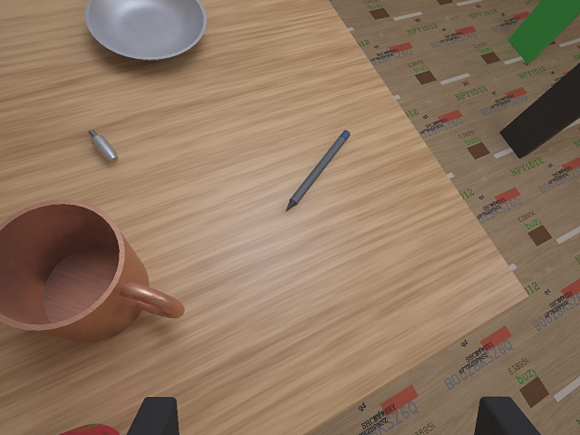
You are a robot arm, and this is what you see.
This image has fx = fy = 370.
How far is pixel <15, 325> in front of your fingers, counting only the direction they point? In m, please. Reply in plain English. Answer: The forward distance from the fingertips along the gripper's axis to pixel <15, 325> is 0.11 meters.
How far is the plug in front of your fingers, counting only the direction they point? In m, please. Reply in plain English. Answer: The forward distance from the fingertips along the gripper's axis to the plug is 0.26 meters.
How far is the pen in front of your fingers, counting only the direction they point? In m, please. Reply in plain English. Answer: The forward distance from the fingertips along the gripper's axis to the pen is 0.29 meters.
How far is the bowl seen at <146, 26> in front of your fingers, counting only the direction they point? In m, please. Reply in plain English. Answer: The forward distance from the fingertips along the gripper's axis to the bowl is 0.37 meters.
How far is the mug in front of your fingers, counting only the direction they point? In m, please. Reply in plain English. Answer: The forward distance from the fingertips along the gripper's axis to the mug is 0.20 meters.
